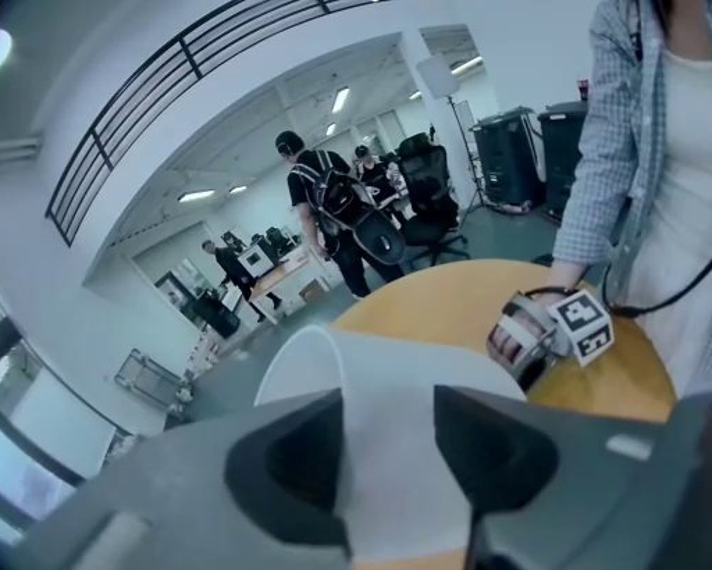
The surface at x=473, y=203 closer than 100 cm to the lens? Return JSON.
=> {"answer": false}
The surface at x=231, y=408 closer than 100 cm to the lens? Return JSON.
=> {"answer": false}
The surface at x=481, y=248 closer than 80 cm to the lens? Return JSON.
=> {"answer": false}
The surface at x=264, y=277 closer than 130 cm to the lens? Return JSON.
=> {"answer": false}
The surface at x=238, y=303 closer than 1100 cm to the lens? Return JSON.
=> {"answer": true}
